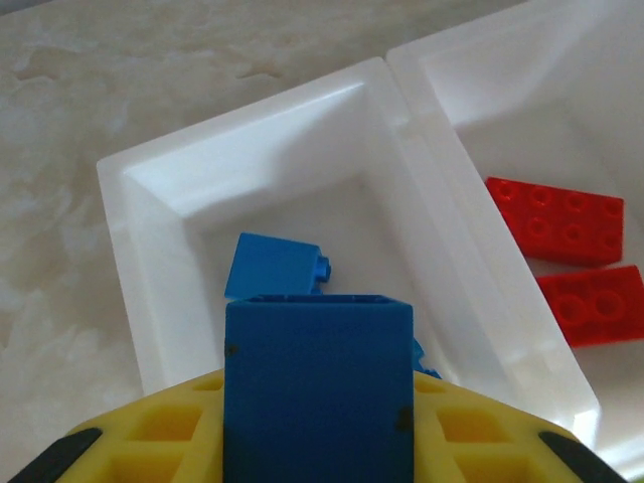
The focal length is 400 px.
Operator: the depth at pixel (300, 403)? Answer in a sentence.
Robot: The distance between the lens and pixel (300, 403) is 2.4 inches.
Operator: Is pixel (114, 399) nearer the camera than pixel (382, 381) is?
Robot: No.
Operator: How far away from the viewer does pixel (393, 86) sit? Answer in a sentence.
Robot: Measured from the camera, pixel (393, 86) is 5.9 inches away.
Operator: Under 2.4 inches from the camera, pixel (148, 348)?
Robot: No.
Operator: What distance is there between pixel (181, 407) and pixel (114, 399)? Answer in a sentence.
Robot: The straight-line distance between pixel (181, 407) and pixel (114, 399) is 6.6 inches.
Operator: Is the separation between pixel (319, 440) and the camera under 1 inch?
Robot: No.
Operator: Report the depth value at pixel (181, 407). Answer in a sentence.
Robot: The estimated depth of pixel (181, 407) from the camera is 2.8 inches.
